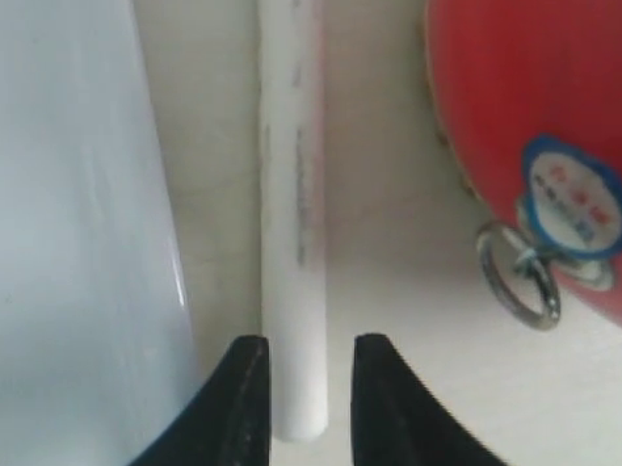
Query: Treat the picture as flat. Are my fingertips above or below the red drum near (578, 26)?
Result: below
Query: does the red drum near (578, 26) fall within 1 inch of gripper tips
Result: no
